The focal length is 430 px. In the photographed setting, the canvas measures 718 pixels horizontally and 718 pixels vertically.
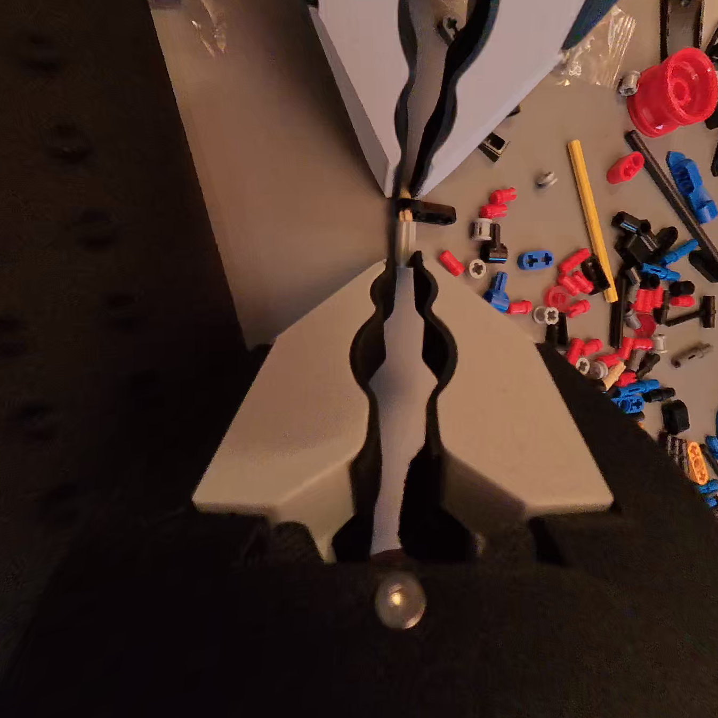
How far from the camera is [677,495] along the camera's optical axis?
0.06 metres

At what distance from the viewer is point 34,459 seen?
11.8cm

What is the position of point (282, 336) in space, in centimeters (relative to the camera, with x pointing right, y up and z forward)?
(-1.6, 0.7, 9.9)

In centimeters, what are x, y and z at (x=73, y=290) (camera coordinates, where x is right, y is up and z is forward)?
(-7.0, 1.9, 11.4)

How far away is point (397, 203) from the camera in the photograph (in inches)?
5.68

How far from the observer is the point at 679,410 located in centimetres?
19.1

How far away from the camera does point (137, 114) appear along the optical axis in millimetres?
114

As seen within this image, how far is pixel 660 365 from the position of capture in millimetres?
193

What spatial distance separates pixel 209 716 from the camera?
4.8 cm

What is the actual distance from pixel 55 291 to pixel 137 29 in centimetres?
7.4

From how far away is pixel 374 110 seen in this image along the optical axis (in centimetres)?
10.9

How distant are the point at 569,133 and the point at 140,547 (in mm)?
195

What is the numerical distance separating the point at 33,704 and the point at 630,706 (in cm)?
6.0

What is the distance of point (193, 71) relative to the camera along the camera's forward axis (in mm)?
127

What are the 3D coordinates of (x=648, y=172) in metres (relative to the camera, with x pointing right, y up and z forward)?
(0.135, 0.087, 0.175)

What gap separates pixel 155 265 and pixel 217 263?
19 millimetres

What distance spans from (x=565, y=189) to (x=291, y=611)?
0.18 meters
